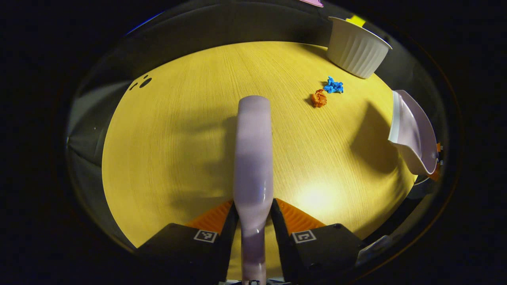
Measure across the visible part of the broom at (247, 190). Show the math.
Physical span: about 3.6 cm
Edge pixels: (233, 190), (273, 190)
Span in pixels = 273 - 233 = 40 px
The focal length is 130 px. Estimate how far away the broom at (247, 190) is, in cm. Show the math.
Distance = focal length * physical span / span in pixels = 130 * 3.6 / 40 = 11.7 cm
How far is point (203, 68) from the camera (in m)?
0.23
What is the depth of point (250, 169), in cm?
10.9
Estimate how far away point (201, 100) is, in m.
0.20
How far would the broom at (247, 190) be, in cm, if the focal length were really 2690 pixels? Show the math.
Distance = focal length * physical span / span in pixels = 2690 * 3.6 / 40 = 242.1 cm
